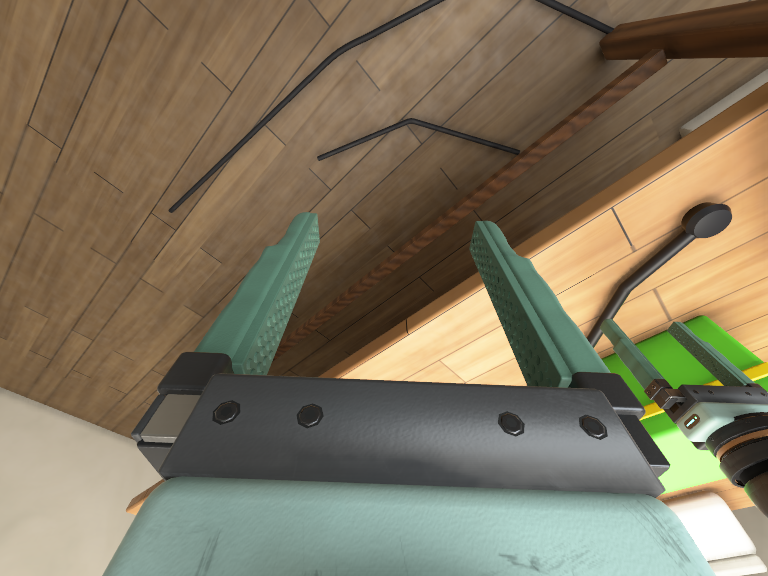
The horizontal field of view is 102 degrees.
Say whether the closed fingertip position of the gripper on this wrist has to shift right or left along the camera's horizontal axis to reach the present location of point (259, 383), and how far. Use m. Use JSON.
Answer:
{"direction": "left", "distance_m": 0.031}

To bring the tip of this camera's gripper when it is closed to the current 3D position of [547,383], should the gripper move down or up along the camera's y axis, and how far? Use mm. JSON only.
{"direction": "down", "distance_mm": 56}

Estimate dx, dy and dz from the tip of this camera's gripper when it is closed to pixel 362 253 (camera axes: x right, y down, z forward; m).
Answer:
(-0.093, -0.109, 1.093)

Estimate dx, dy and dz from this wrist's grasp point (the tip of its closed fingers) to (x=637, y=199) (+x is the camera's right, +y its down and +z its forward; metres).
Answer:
(0.291, -0.074, 0.200)

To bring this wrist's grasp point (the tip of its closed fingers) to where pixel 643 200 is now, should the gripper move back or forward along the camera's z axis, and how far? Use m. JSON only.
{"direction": "forward", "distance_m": 0.200}

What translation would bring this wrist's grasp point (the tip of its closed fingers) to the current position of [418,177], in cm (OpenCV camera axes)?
(11.3, -35.3, 91.4)

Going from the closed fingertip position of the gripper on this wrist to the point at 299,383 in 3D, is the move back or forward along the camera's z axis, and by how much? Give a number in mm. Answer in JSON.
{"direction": "back", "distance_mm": 103}

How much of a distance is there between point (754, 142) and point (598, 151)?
0.815 m

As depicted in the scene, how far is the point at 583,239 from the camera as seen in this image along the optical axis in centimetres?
39.6

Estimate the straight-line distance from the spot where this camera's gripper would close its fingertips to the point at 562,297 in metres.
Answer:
0.382

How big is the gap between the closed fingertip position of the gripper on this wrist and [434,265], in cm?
114.0

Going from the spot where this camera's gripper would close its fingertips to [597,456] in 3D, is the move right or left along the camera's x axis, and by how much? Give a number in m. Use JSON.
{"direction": "right", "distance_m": 0.030}

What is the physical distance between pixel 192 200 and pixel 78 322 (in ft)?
3.237

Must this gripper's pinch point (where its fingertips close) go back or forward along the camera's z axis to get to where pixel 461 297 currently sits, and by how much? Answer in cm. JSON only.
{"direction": "forward", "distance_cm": 29.3}

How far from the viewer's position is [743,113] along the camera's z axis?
12.67 inches

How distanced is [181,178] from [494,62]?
1078 millimetres

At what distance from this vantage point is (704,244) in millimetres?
397

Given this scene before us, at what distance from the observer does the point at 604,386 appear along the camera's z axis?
76mm

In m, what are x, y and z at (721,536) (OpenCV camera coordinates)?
(0.892, 0.657, 0.824)

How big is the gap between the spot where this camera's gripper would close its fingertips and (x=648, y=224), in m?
0.389
